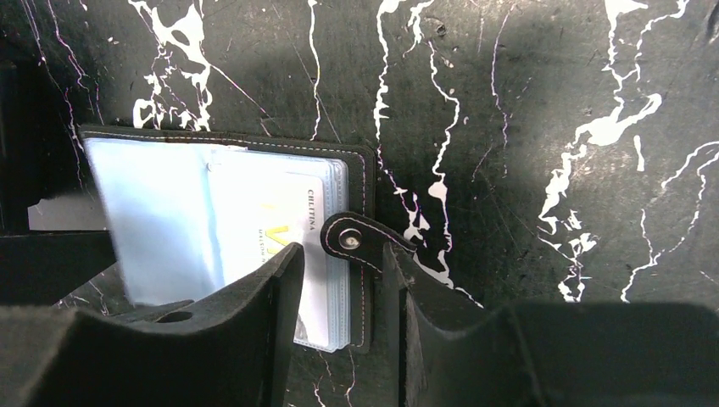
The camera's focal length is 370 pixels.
Operator: Guess how far pixel (644, 54) is from the lens.
Robot: ~10.2 cm
Operator: Out of pixel (629, 21) and pixel (40, 27), which is closer in?
Robot: pixel (629, 21)
Operator: Could you check if pixel (577, 203) is closer to the camera than 30 cm? (Y/N)
Robot: Y
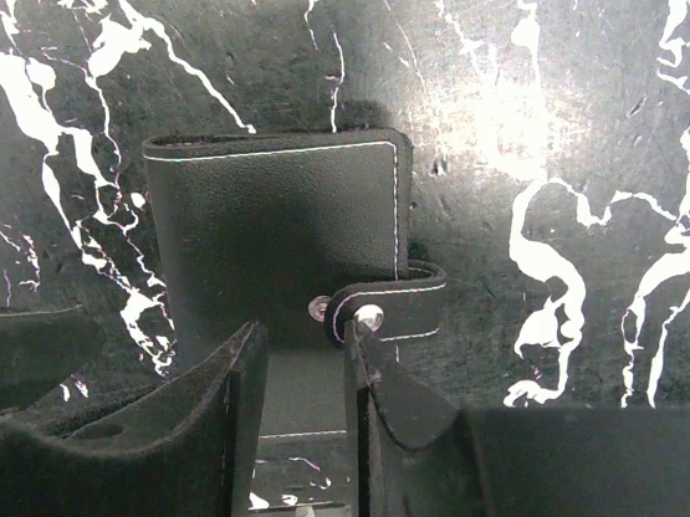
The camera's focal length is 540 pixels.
Operator: Guess how far pixel (625, 329) is from the lens.
Robot: ~19.0 cm
Operator: Out of pixel (233, 465) and pixel (577, 128), which is closer in?
Robot: pixel (233, 465)
Operator: Could you check if pixel (233, 418) is closer to the camera than 20 cm? (Y/N)
Robot: Y
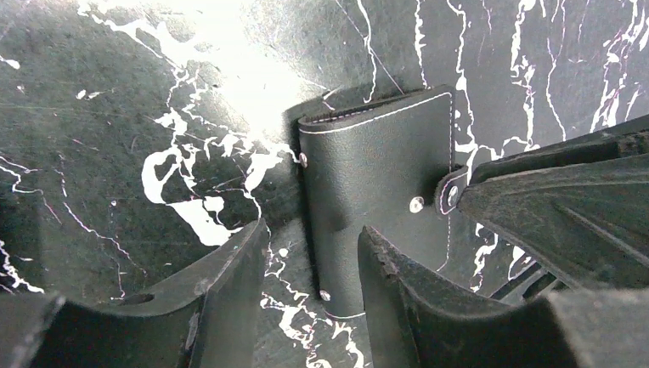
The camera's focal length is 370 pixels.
Operator: Guess how far pixel (165, 110) is from the lens.
Robot: ~12.6 cm
Operator: Out of pixel (330, 105) and pixel (551, 229), which is closer in?
Robot: pixel (551, 229)
Operator: Could you check if pixel (157, 99) is closer to the camera than 7 cm? (Y/N)
Robot: N
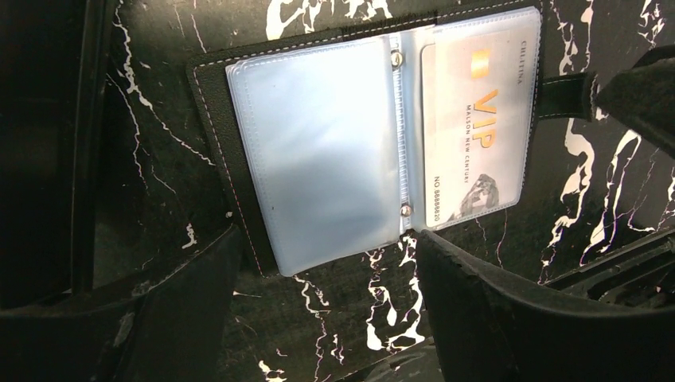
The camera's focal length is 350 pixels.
Operator: Guess how far pixel (249, 170) is from the lens.
Robot: ~13.9 cm
Operator: Out of pixel (645, 120) and pixel (360, 316), which is closer in?
Robot: pixel (645, 120)
Operator: Could you check if pixel (355, 361) is closer to the camera than 36 cm? (Y/N)
Robot: Y
